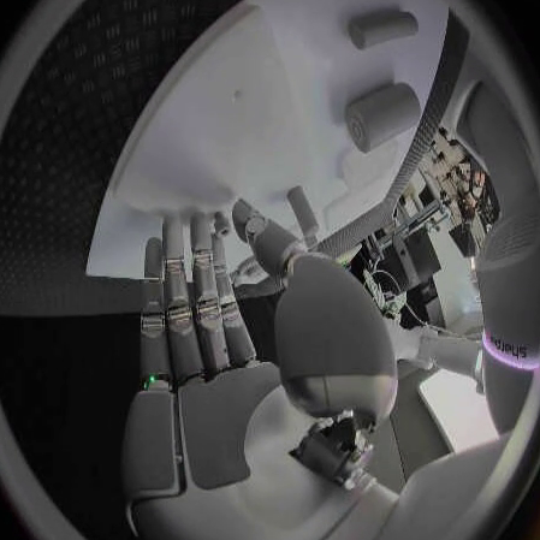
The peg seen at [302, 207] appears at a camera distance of 6 inches.
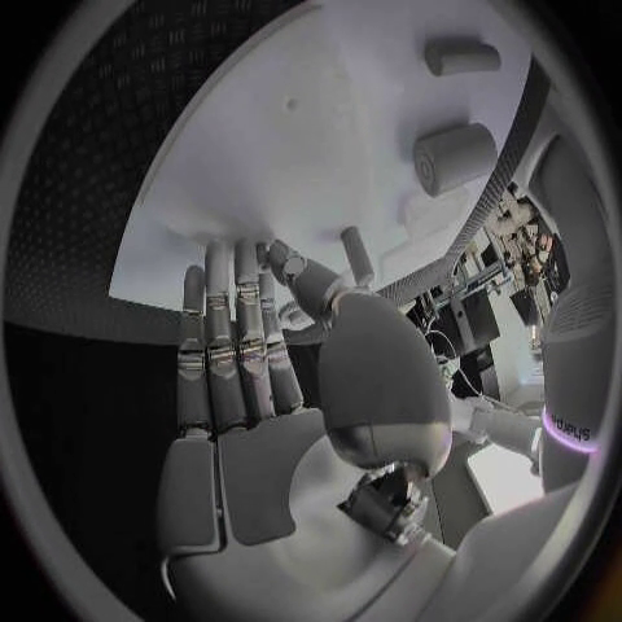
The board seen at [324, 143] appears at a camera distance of 3 inches.
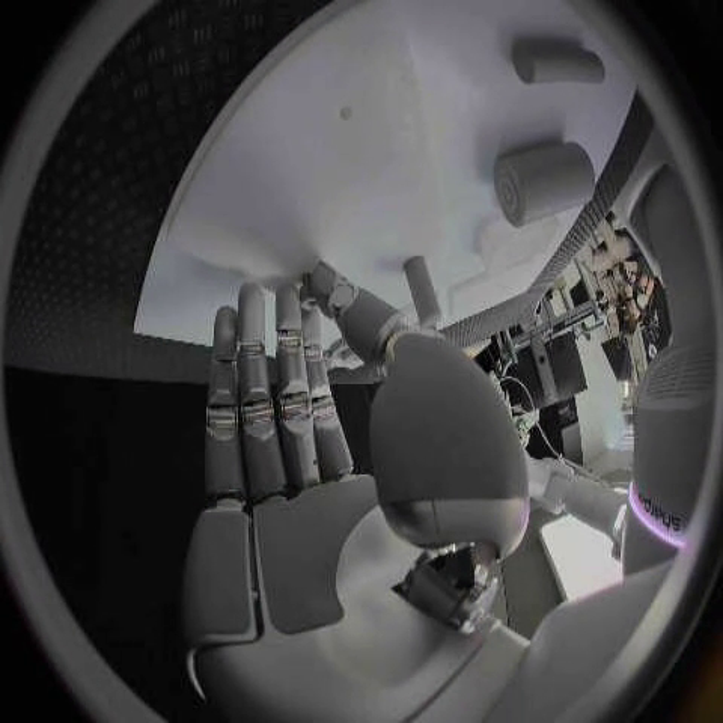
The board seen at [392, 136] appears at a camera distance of 2 inches.
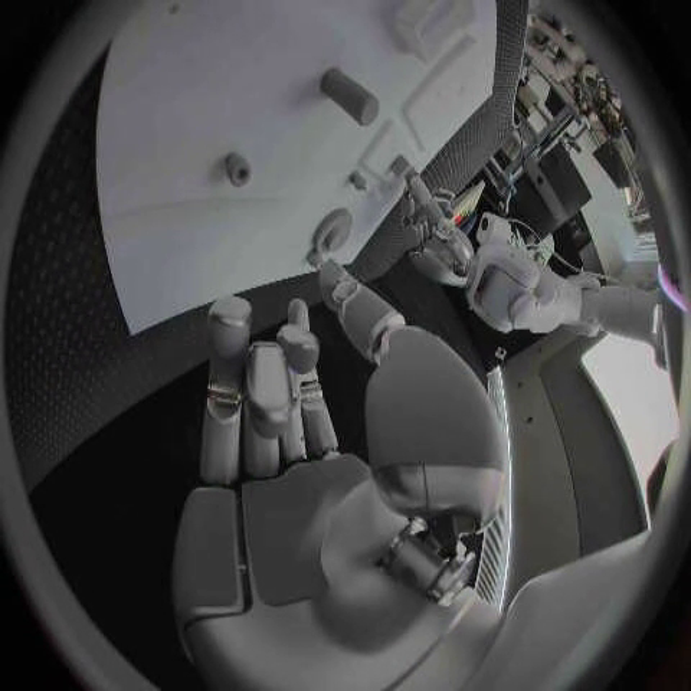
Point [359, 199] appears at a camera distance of 9 inches.
